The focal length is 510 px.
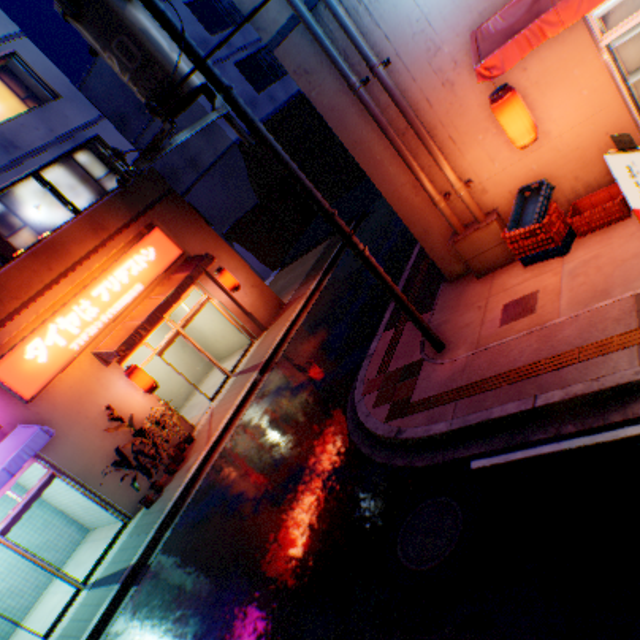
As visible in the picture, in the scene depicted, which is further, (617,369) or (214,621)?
(214,621)

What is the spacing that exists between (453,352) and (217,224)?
19.8m

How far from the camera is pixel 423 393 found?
28.0 ft

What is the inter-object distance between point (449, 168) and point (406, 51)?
2029 mm

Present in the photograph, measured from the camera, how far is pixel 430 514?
6596mm

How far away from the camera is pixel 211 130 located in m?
23.1

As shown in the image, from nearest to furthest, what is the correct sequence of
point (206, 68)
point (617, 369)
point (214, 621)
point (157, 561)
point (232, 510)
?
1. point (617, 369)
2. point (206, 68)
3. point (214, 621)
4. point (232, 510)
5. point (157, 561)

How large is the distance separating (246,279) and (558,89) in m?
13.6

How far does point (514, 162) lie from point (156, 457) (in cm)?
1162

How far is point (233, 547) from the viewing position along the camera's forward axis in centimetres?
967

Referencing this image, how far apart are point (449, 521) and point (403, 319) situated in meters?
5.84

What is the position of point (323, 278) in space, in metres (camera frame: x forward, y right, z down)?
(20.12, 0.27, -1.60)

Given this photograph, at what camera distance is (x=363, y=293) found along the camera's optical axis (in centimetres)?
1549

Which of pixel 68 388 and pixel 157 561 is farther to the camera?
pixel 68 388

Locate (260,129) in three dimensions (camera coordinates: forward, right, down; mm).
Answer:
(7846, -825, -2807)

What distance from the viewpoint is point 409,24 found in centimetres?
839

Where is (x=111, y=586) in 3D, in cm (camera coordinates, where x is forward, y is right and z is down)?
(1180, -468, 612)

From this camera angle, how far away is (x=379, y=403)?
9351 mm

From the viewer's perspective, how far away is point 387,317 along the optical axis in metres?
12.2

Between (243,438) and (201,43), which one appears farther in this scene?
(201,43)

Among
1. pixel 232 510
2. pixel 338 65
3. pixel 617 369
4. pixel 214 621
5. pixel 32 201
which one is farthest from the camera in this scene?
pixel 32 201

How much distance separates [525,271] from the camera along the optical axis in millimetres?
9169

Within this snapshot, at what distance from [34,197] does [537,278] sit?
1462 cm
